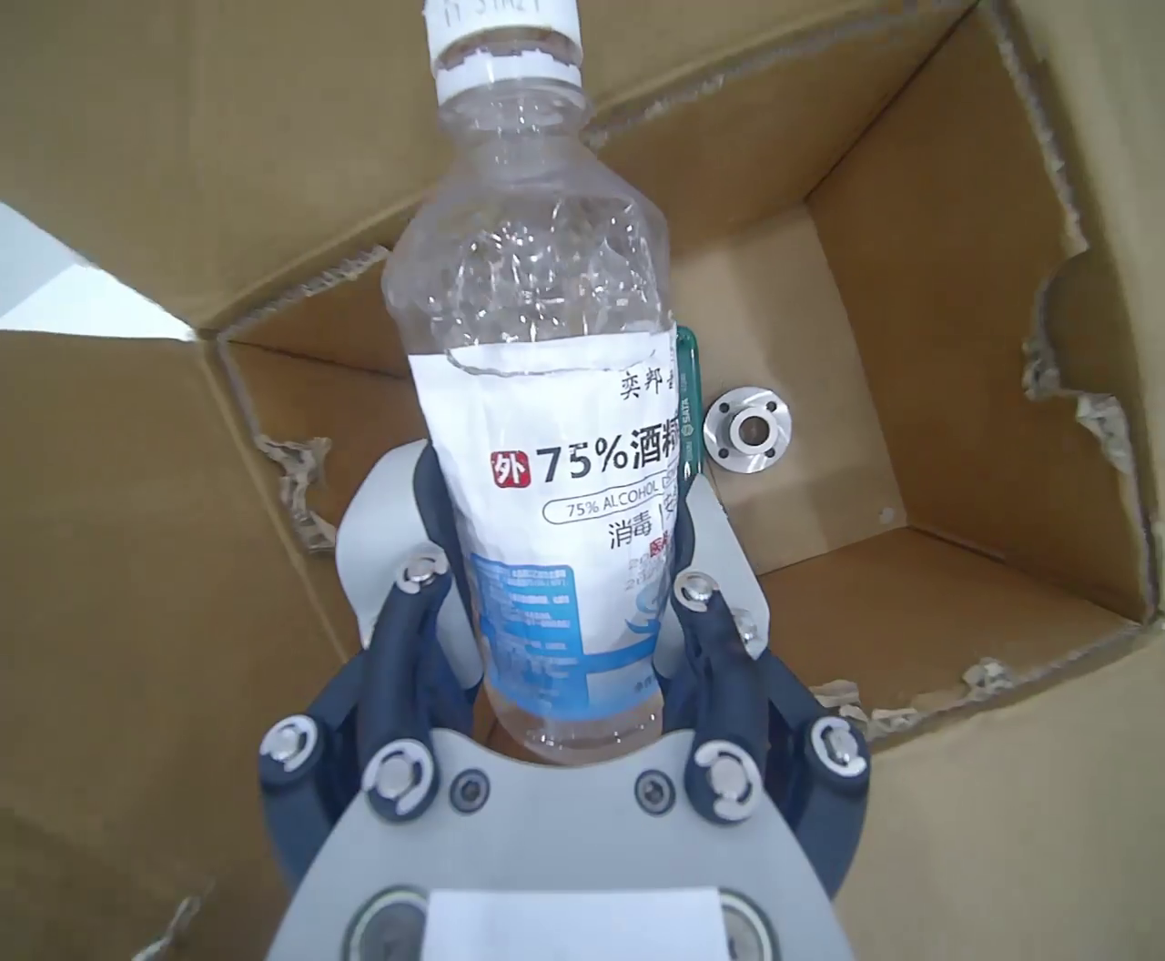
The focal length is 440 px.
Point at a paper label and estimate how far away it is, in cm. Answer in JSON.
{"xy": [556, 441], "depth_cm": 8.8}
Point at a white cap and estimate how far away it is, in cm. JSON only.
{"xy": [450, 21], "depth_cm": 7.7}
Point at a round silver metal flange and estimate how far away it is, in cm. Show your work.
Location: (746, 425)
Opposite edges: (704, 429), (791, 429)
Size in pixels = 791 − 704 = 87 px
Physical size ≈ 5.4 cm
Depth = focal length × physical size ÷ size in pixels = 440 × 5.4 ÷ 87 = 27.3 cm
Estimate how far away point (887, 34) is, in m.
0.114
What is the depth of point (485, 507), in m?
0.098
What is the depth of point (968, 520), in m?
0.226
